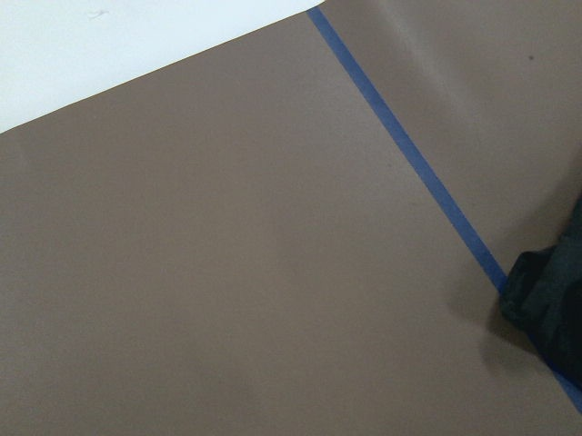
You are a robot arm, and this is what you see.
Question: Estimate depth: pixel 434,410.
Answer: 9.1 inches

Question: camera to pixel 313,190 distance pls
Answer: 10.9 inches

Question: Report the depth value at pixel 111,166.
Answer: 11.2 inches

Question: Compare the depth of pixel 55,23 and pixel 469,265; which is closer to the camera?
Answer: pixel 469,265

Question: Distance from pixel 434,410 to pixel 469,265?
Answer: 3.4 inches

Question: Depth to pixel 428,357, please.
Answer: 9.5 inches

